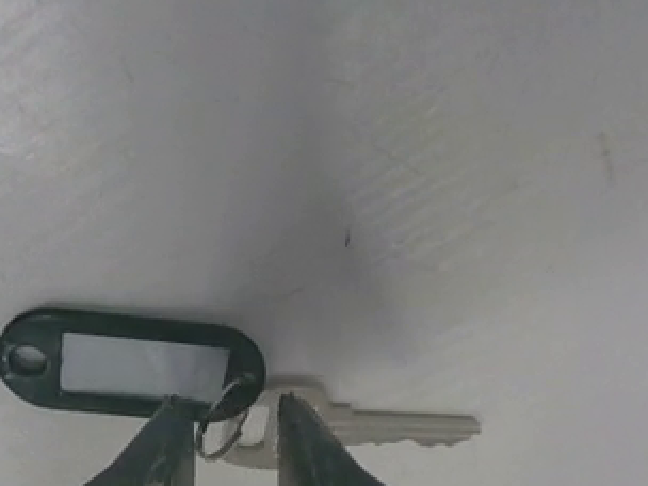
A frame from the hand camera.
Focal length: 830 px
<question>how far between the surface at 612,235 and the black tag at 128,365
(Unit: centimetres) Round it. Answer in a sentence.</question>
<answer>Measured point to point, the surface at 612,235 and the black tag at 128,365 are 9 centimetres apart.</answer>
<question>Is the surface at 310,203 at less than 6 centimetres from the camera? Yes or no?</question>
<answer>No</answer>
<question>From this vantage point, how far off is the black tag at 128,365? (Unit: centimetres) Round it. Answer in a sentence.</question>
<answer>In this image, the depth of the black tag at 128,365 is roughly 15 centimetres.</answer>
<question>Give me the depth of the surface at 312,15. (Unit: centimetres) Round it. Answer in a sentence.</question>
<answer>Along the camera's viewing axis, the surface at 312,15 is 12 centimetres out.</answer>
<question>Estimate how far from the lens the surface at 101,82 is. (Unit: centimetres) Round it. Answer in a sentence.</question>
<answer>From the lens, the surface at 101,82 is about 12 centimetres away.</answer>
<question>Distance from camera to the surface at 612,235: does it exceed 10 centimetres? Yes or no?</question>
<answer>Yes</answer>
